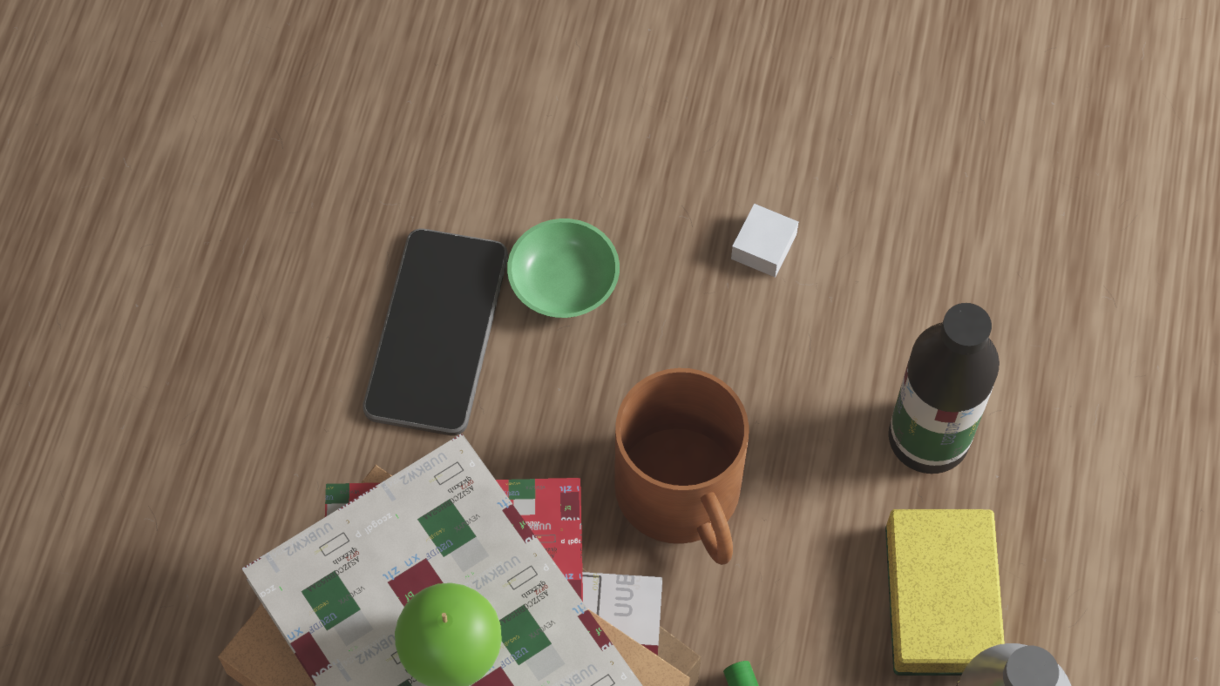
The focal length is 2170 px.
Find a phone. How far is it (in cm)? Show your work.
Position in the image: (436, 332)
Edge pixels: (385, 319), (486, 343)
Apparent size = sqrt((486 - 385)^2 + (343 - 319)^2) = 104 px
Physical size: about 7.4 cm
Distance = focal length * physical size / apparent size = 2170 * 7.4 / 104 = 154.4 cm
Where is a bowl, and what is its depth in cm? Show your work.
Position in the image: (563, 267)
Edge pixels: (507, 268), (619, 268)
Apparent size = 619 - 507 = 112 px
Physical size: about 7.9 cm
Distance = focal length * physical size / apparent size = 2170 * 7.9 / 112 = 153.1 cm
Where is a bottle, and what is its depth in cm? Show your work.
Position in the image: (945, 391)
Edge pixels: (904, 375), (987, 400)
Apparent size = sqrt((987 - 904)^2 + (400 - 375)^2) = 87 px
Physical size: about 5.5 cm
Distance = focal length * physical size / apparent size = 2170 * 5.5 / 87 = 137.2 cm
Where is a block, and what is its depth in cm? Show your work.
Position in the image: (764, 240)
Edge pixels: (753, 267), (776, 212)
Apparent size = sqrt((776 - 753)^2 + (267 - 212)^2) = 60 px
Physical size: about 4.3 cm
Distance = focal length * physical size / apparent size = 2170 * 4.3 / 60 = 155.5 cm
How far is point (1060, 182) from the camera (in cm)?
159.4
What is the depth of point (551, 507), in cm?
134.6
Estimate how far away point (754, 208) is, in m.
1.56
